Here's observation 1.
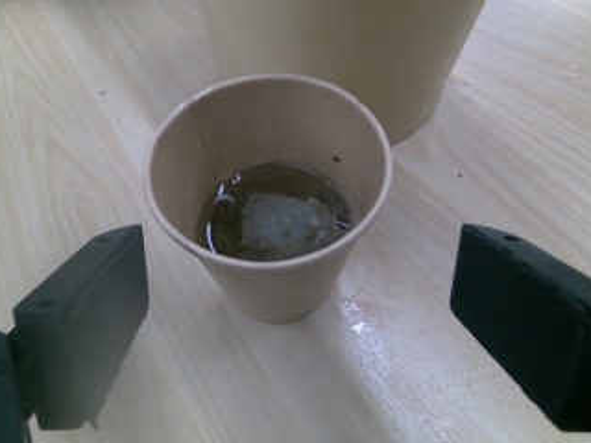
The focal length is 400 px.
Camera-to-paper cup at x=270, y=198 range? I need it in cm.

About 15.9 centimeters

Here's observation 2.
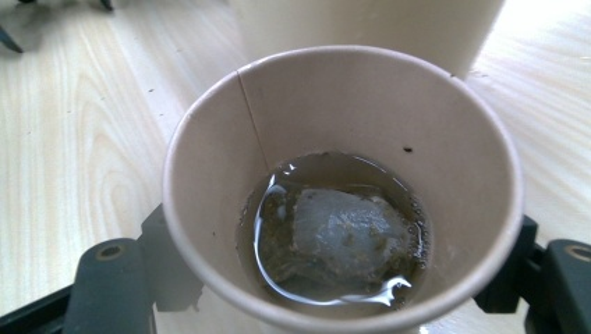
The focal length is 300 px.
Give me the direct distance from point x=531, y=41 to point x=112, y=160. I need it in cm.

About 29.1 centimeters

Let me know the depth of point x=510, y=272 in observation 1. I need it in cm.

About 8.2 centimeters

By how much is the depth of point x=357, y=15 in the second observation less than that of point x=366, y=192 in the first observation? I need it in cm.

4.6 centimeters

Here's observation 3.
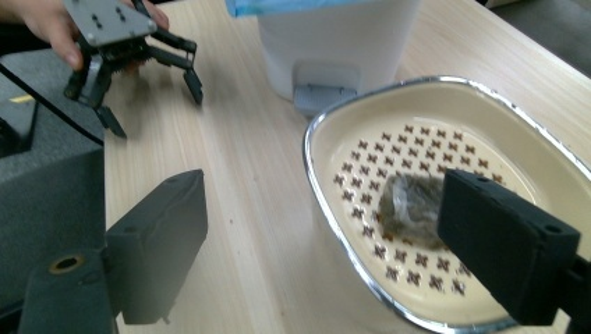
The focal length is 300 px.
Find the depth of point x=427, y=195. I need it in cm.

About 17.7 centimeters

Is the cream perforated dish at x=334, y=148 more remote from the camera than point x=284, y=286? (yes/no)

No

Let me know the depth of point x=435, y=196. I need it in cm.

About 17.7 centimeters

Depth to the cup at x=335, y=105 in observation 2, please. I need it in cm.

About 10.7 centimeters

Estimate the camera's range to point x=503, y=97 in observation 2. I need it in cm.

About 18.0 centimeters

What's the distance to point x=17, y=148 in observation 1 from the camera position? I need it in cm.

About 23.3 centimeters

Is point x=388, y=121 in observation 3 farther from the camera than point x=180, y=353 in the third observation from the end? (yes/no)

Yes

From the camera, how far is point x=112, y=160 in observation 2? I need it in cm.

About 18.6 centimeters

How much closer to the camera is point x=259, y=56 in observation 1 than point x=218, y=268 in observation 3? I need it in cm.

8.3 centimeters

